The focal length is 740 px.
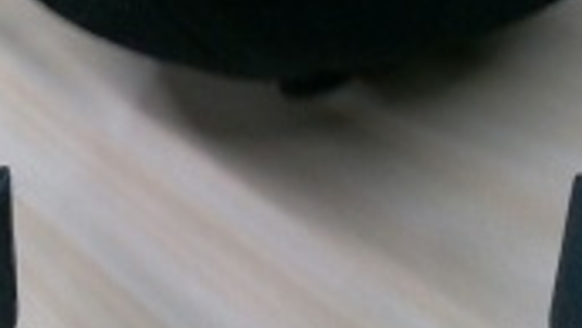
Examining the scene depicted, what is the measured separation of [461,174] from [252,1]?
0.275ft

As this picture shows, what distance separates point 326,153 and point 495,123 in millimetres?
44

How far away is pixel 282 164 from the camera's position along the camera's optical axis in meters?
0.193

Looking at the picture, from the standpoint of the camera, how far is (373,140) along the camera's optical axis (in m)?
0.195

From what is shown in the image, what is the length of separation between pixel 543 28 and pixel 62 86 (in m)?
0.144

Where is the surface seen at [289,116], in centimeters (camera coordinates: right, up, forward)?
(-0.1, 1.3, 20.4)

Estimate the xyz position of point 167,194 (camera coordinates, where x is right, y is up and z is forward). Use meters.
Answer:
(-0.032, -0.008, 0.190)

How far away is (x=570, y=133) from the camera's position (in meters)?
0.191

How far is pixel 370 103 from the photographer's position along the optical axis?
205 mm

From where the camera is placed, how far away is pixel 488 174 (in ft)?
0.604

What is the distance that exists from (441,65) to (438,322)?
0.081 meters

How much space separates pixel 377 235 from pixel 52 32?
137 mm

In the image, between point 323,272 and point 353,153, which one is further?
point 353,153

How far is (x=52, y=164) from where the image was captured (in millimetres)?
201

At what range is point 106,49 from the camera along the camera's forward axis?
0.767 ft

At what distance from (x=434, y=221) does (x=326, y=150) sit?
0.035 meters

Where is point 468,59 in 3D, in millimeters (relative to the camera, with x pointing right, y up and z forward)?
(49, 30, 213)

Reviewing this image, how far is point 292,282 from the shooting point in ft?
0.552

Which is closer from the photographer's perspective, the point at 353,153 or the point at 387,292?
the point at 387,292

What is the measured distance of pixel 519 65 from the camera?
8.22 inches
